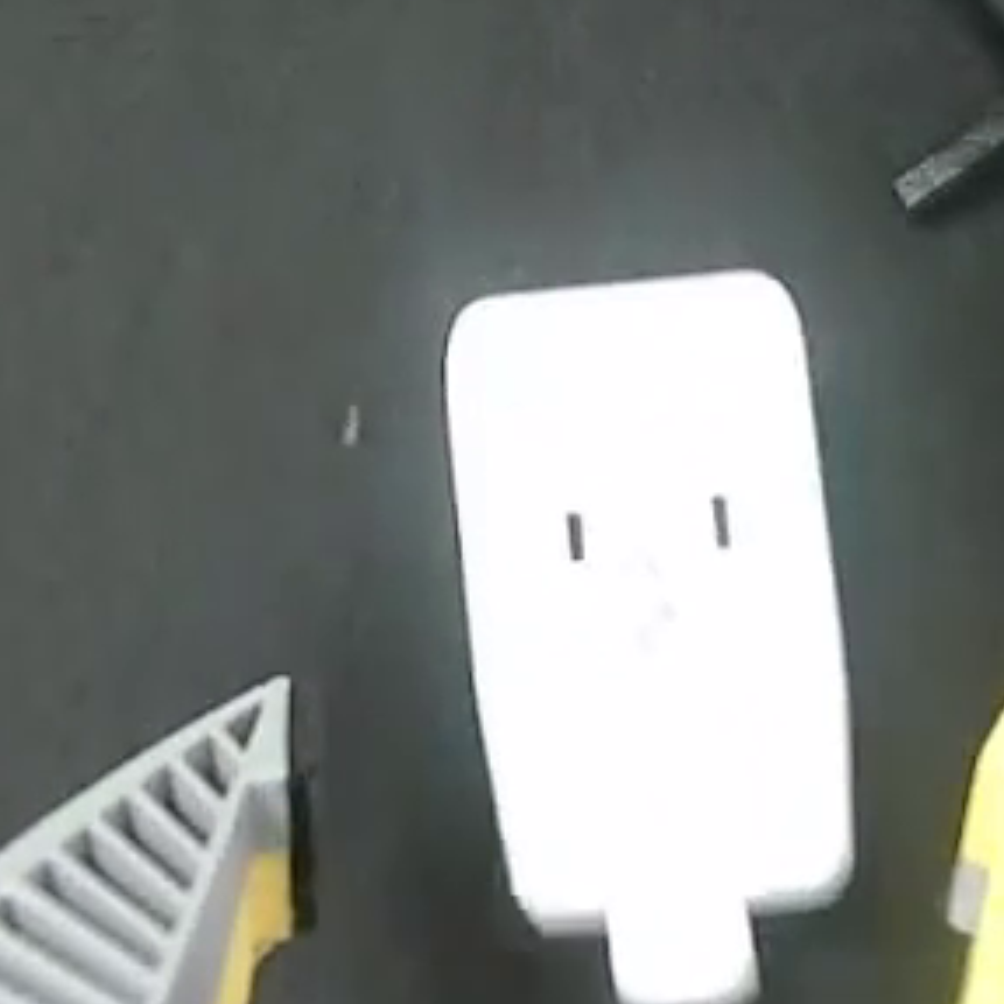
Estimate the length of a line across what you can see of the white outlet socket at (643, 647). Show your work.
True size ≈ 2.9 cm
Opposite edges: (470, 665), (842, 627)
Size in the image = √((842 - 470)² + (665 - 627)²) = 374 px
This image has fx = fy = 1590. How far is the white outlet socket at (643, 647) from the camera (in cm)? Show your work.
Distance = focal length × true size / size in the image = 1590 × 2.9 / 374 = 12.3 cm
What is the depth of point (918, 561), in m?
0.141
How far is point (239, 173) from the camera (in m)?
0.146
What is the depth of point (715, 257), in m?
0.145
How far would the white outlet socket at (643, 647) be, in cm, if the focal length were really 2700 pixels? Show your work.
Distance = focal length × true size / size in the image = 2700 × 2.9 / 374 = 20.9 cm
